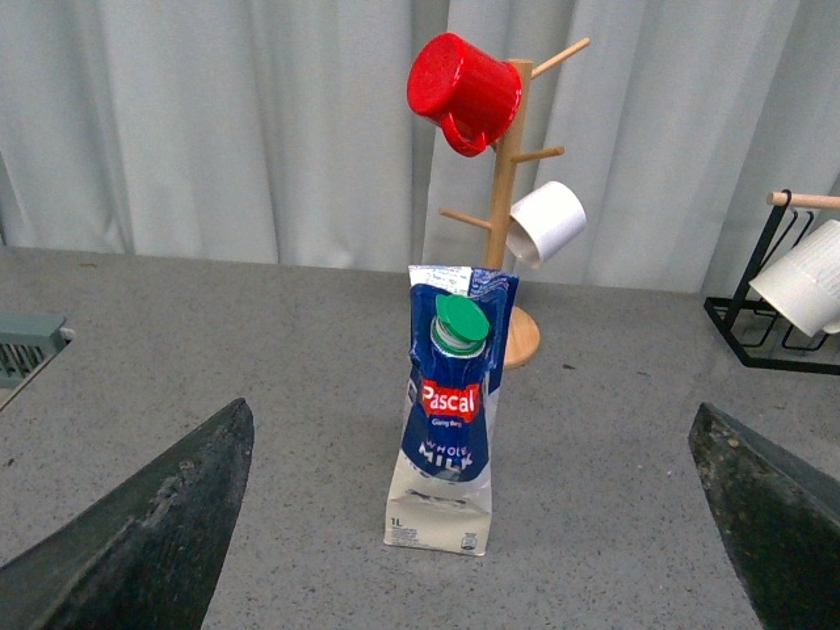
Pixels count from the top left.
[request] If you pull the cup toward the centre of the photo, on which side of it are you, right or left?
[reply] left
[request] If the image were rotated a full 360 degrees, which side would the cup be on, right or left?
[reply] right
